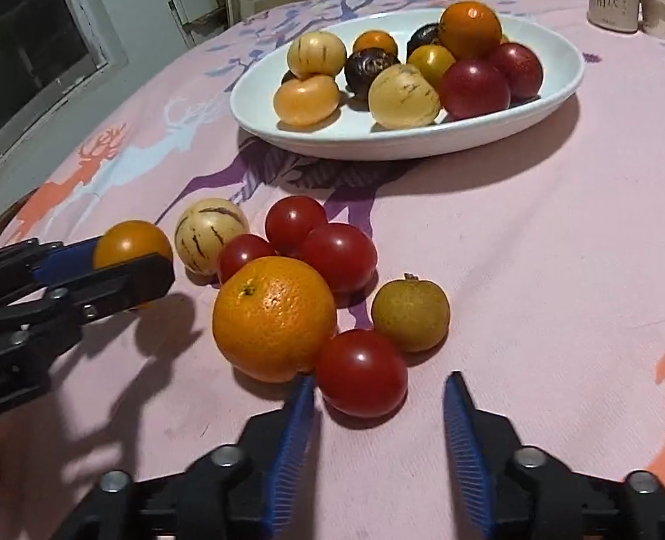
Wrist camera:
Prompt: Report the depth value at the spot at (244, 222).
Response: 206 millimetres.

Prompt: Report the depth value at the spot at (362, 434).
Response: 128 millimetres.

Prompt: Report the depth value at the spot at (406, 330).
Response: 130 millimetres.

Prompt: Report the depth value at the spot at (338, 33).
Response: 334 millimetres.

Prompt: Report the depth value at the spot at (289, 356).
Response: 129 millimetres.

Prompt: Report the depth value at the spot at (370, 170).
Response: 220 millimetres.

